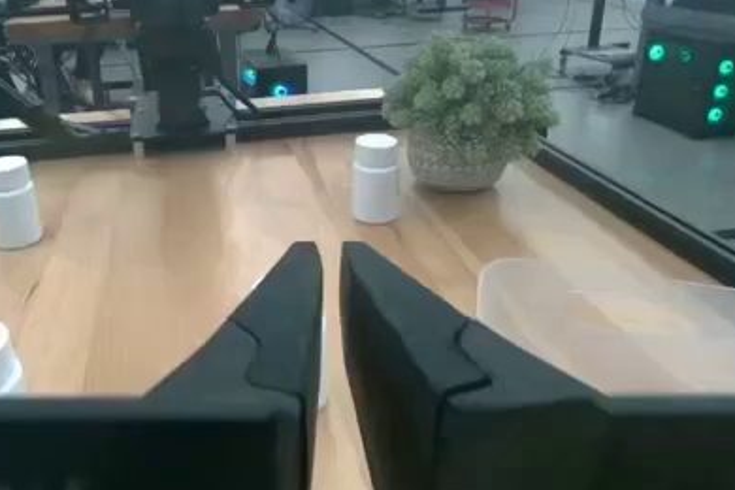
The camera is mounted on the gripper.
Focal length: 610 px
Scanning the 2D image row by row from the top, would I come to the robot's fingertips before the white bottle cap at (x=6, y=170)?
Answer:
No.
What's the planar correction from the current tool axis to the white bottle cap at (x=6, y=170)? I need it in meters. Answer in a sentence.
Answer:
To center the white bottle cap at (x=6, y=170) on the tool axis, the gripper moves 0.228 meters to the left and 0.112 meters down.
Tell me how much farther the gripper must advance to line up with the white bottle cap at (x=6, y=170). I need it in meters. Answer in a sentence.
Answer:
The approach-axis offset between the TCP and the white bottle cap at (x=6, y=170) is 0.361 meters.
